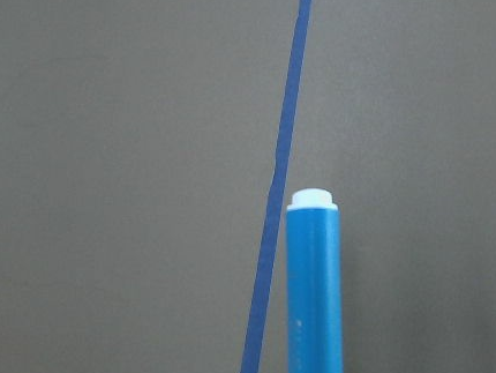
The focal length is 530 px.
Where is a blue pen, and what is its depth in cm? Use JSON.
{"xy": [312, 219], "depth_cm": 15.0}
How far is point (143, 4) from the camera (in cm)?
46.2
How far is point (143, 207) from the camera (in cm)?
36.4
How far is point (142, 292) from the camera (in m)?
0.334
